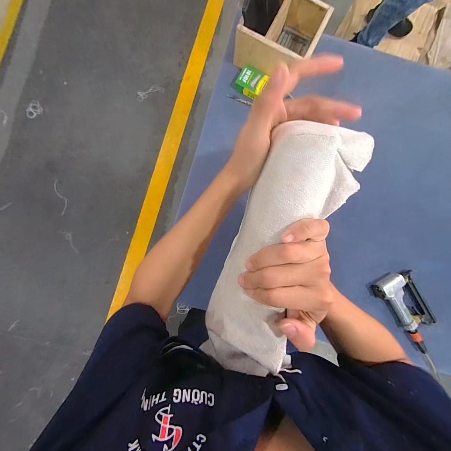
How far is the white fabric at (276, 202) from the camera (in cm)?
22.8
